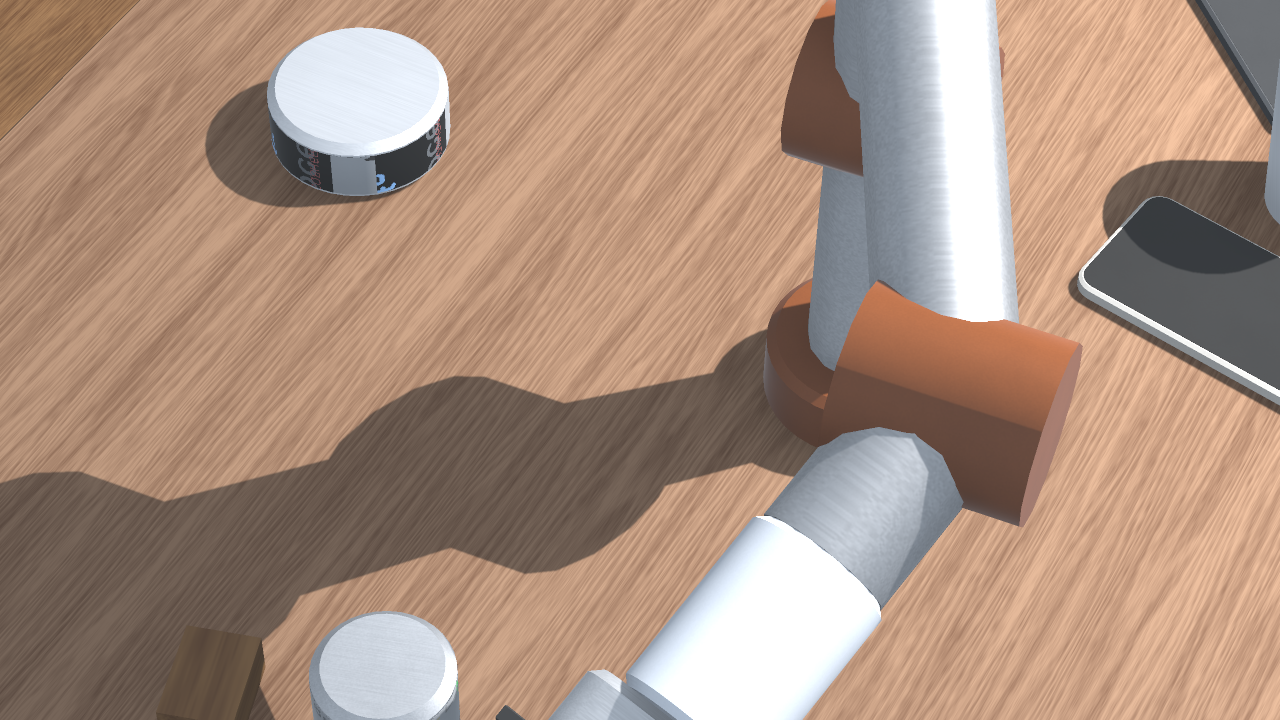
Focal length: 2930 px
- d(the surface at column 406, row 141, the surface at column 799, row 49): 0.7 ft
- the surface at column 71, row 331 depth (from camera): 4.3 ft
- range to the surface at column 414, row 104: 4.5 ft
- the can at column 359, row 111 camera distance: 4.5 ft
- estimated 3D distance, the can at column 359, row 111 to the surface at column 921, row 360: 1.5 ft
- camera proximity the surface at column 315, row 86 vs the surface at column 921, row 360: the surface at column 921, row 360
